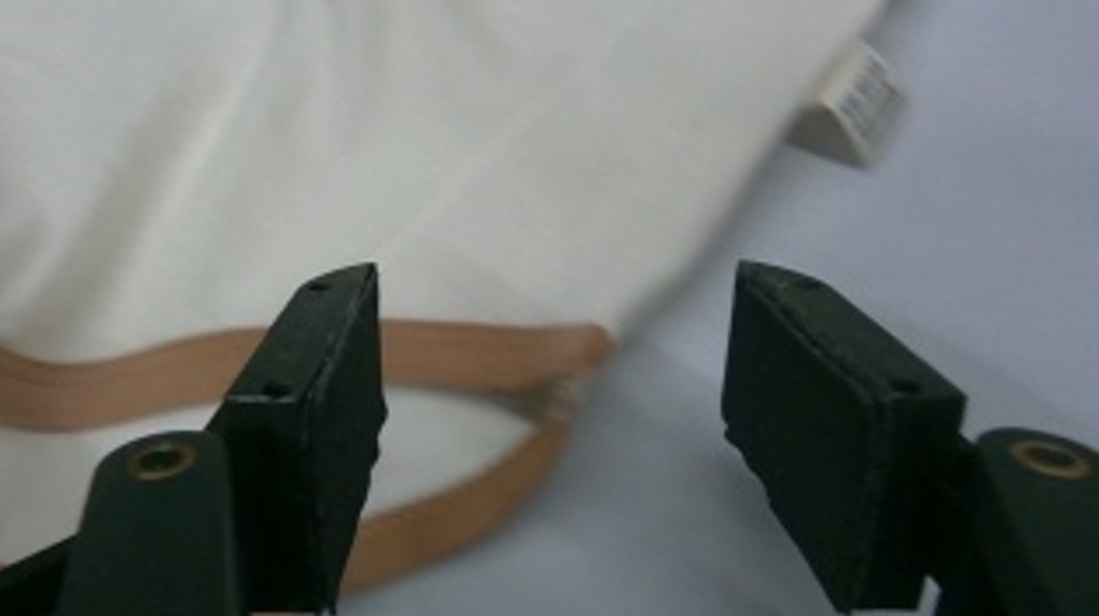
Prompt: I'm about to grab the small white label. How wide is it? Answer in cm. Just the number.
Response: 1.6

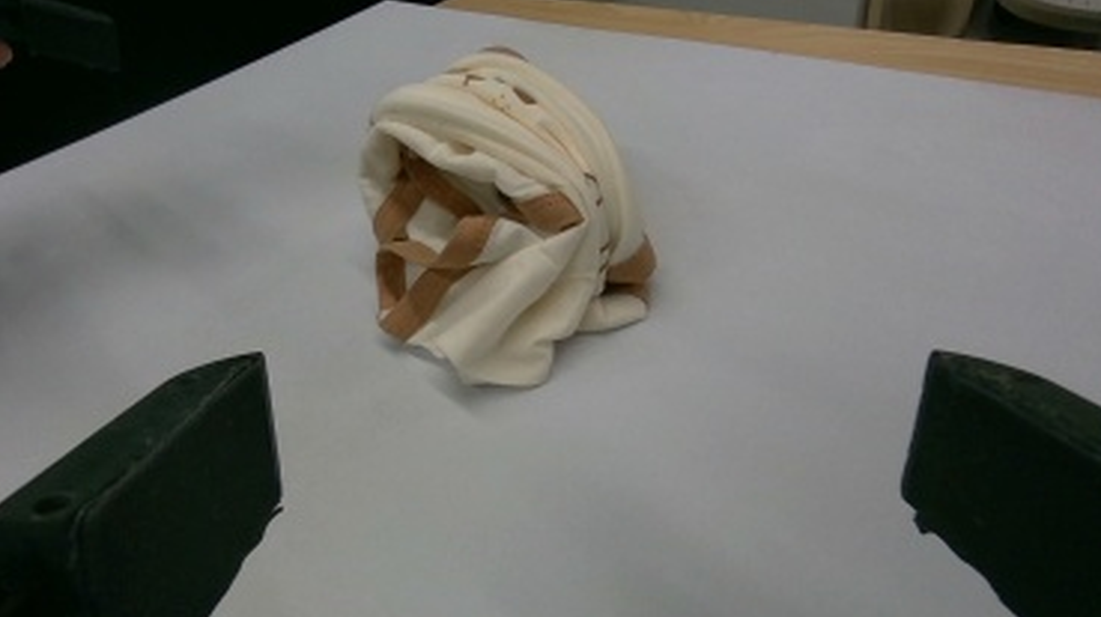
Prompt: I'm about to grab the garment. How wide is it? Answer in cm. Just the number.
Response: 9.6

